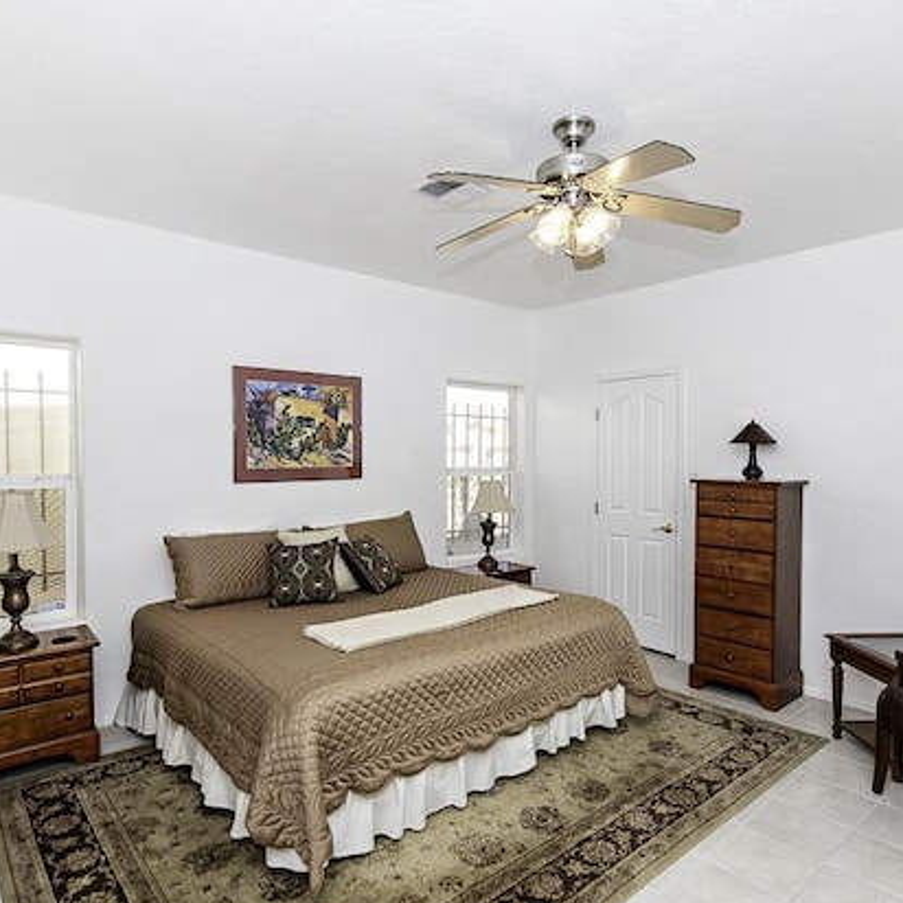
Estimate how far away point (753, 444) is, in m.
3.998
